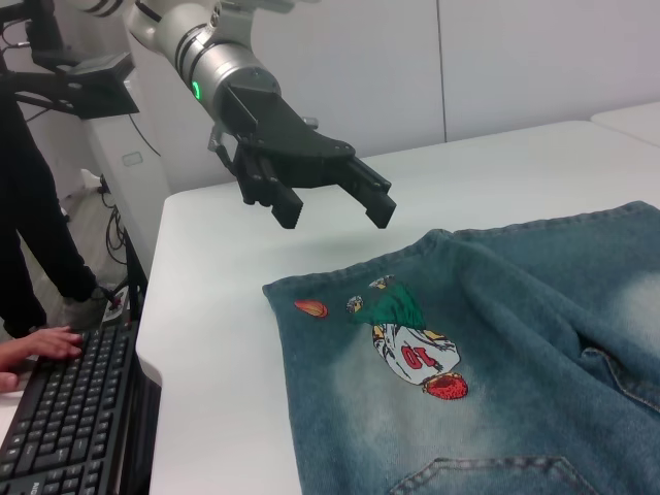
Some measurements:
Q: So how far is point column 333, row 45 from the shorts located at column 536, row 361?
A: around 54.3 centimetres
Q: Check whether point column 559, row 97 lies at a greater depth than point column 442, row 383.
A: yes
Q: Give the depth of the shorts located at column 536, row 361 relative to the camera.
A: around 37.0 centimetres
